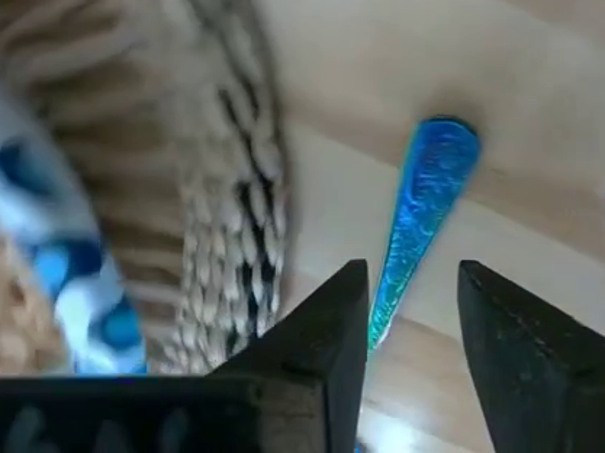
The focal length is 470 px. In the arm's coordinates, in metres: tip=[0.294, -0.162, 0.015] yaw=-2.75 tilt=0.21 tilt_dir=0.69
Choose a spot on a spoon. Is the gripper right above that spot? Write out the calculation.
Spoon: at (414, 222)
Where the gripper would land: (422, 242)
Gap right in the picture ≈ -0.003 m
Gap up in the picture ≈ 0.007 m
Picture right, in the arm's axes = (cos(yaw), sin(yaw)) = (cos(-2.75), sin(-2.75)) = (-0.924, -0.382)
Picture up, in the arm's axes = (-sin(yaw), cos(yaw)) = (0.382, -0.924)
Move = gap right × picture right + gap up × picture up = -0.003 × (-0.924, -0.382) + 0.007 × (0.382, -0.924) = (0.005, -0.005) m
Target = tip + move = (0.294, -0.162) + (0.005, -0.005) = (0.299, -0.167) m
Distance to move = √(0.005² + (-0.005)²) = 0.007 m
Lined up (within 0.02 m)? 0.007 < 0.02, so yes
